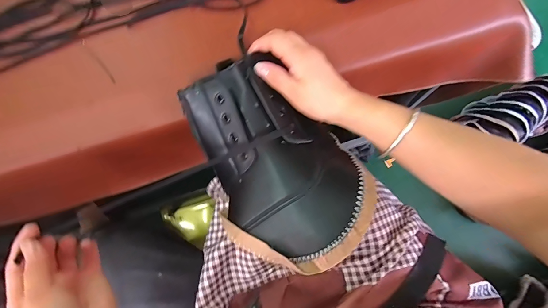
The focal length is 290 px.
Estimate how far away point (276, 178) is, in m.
0.287
